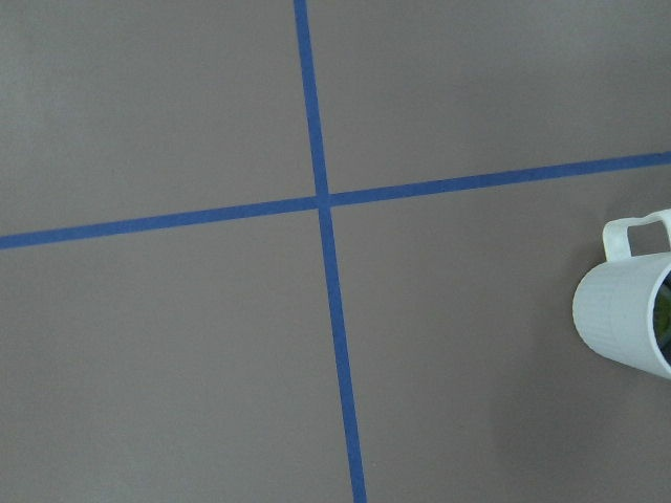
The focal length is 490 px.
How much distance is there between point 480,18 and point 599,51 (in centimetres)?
9.8

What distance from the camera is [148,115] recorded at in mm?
380

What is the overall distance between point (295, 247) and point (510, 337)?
17.9 cm

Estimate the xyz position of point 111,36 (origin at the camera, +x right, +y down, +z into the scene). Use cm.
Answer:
(-17.6, -17.2, 38.2)

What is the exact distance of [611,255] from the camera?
0.363 meters

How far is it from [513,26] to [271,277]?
0.276m

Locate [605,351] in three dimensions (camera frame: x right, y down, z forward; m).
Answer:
(0.191, 0.069, 0.346)

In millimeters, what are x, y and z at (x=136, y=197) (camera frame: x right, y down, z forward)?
(-154, -44, 376)

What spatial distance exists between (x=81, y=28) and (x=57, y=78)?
0.143 ft

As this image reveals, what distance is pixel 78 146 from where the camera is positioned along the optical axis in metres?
0.378

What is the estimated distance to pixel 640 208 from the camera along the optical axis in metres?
0.381

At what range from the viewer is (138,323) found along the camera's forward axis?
1.220ft

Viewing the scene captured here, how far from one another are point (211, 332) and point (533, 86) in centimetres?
31.6

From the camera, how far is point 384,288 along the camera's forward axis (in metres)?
0.376

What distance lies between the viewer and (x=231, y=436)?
14.51 inches

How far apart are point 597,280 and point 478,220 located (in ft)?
0.308

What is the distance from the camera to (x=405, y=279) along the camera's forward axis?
14.82 inches

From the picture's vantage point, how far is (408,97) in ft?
1.258
